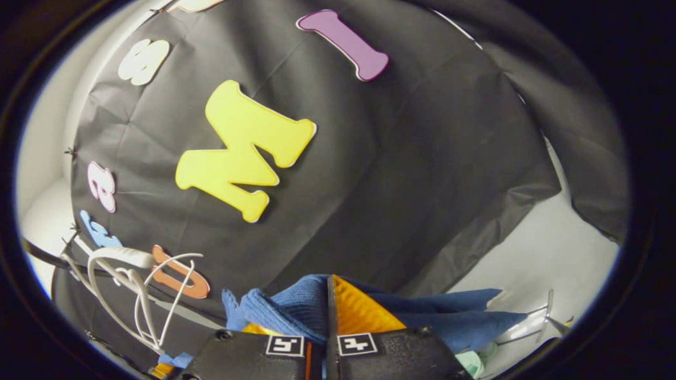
Is it the case that the garment near x=294, y=307 is closer to the camera than the spot at pixel x=266, y=254? Write 1 for yes and 0 for no. -> 1
What's the distance between the garment near x=294, y=307 and the spot at pixel x=328, y=57? Use metres. Leave out the unit. -> 0.573
Is the spot at pixel x=370, y=240 in excess of 0.4 m from the lens? Write 1 for yes and 0 for no. -> 1
Estimate depth: the spot at pixel x=270, y=218. Use metres. Leave out the unit. -> 0.554
